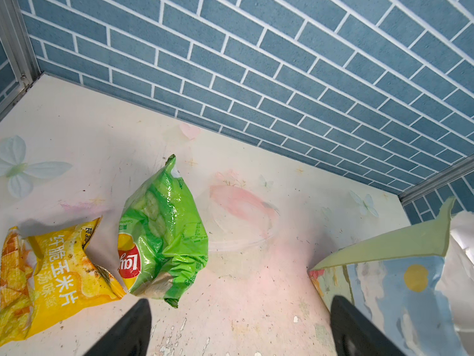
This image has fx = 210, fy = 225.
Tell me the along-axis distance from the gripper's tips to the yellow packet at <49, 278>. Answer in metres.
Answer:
0.11
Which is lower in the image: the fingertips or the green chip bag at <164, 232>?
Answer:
the fingertips
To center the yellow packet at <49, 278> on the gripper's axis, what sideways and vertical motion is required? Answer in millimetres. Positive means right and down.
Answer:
[-226, 122]
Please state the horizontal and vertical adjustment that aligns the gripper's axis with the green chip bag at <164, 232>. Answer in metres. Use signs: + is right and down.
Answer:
[-0.10, 0.09]
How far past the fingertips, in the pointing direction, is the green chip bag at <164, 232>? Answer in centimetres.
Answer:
15
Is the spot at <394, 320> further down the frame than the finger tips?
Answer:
yes
